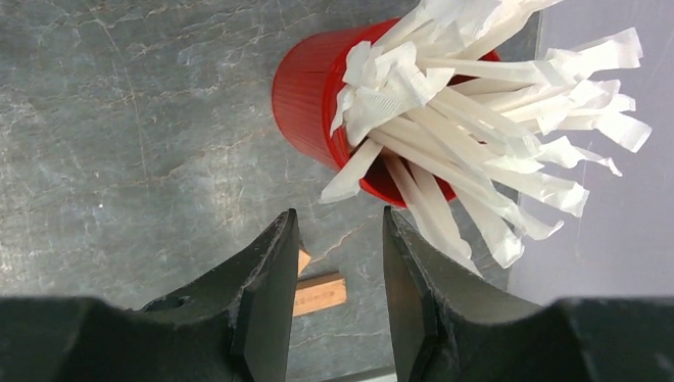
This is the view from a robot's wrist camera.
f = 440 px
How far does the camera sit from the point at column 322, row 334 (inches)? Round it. About 17in.
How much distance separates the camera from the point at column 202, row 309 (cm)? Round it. 7cm.
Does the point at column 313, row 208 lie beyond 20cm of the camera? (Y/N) Y.
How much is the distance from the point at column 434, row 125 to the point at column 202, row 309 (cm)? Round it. Somewhere around 14cm.
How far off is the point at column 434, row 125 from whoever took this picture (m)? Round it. It's roughly 0.19m from the lens.
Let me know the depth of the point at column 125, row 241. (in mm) About 342mm.
